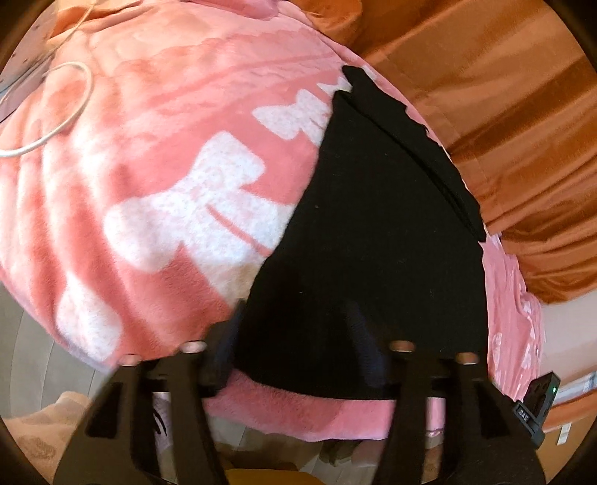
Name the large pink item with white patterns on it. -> A blanket
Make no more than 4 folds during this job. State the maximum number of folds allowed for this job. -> The maximum is 4 folds.
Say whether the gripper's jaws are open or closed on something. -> Open
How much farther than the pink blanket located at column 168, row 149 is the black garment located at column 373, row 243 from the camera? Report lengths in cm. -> 4.3 centimeters
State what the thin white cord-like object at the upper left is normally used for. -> Carrying power or data
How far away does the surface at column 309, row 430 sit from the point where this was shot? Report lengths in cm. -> 10.0 centimeters
